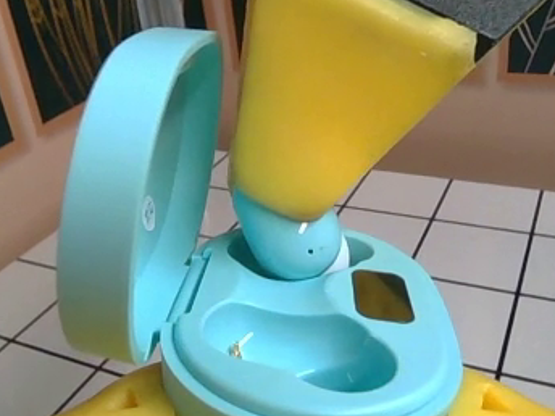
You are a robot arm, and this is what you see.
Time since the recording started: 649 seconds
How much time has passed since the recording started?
649 seconds
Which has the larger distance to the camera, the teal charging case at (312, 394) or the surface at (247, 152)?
the surface at (247, 152)
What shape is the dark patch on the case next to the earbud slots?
A square with rounded corners.
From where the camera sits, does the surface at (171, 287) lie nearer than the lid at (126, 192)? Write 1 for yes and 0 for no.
0
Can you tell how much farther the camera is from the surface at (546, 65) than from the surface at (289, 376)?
about 623 mm
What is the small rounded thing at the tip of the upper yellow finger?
It is an earbud.
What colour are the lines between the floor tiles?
The lines between the tiles are dark, close to black.
